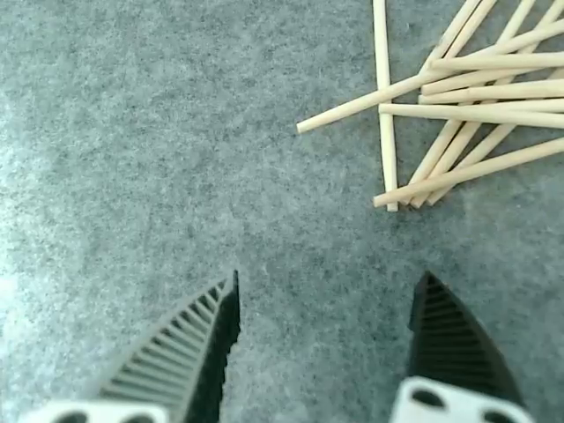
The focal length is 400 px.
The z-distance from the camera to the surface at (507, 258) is 14 centimetres.
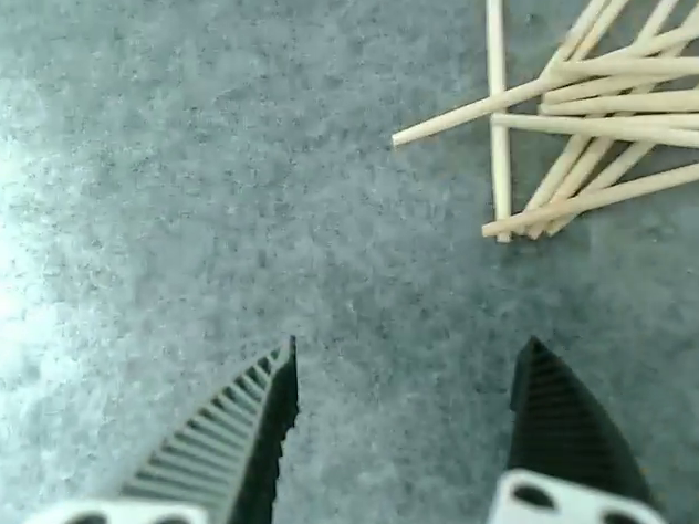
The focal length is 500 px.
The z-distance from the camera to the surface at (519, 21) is 17 centimetres.
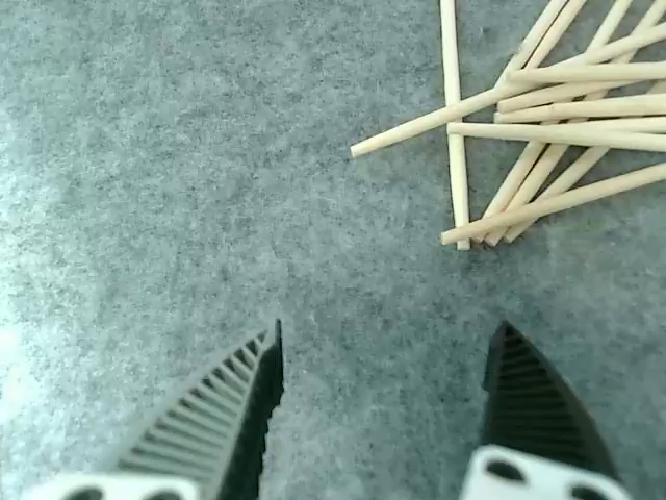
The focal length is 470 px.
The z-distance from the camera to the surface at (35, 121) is 18 centimetres.
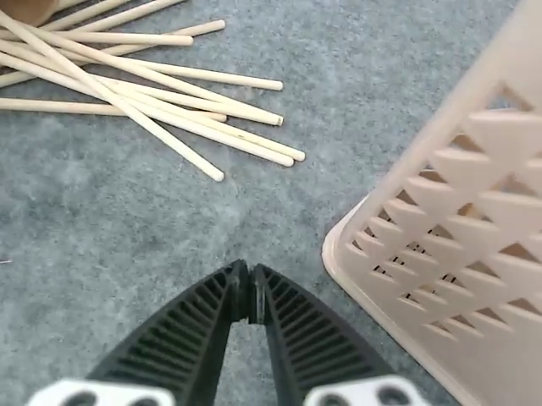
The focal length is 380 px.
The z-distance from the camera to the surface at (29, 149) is 20 centimetres.
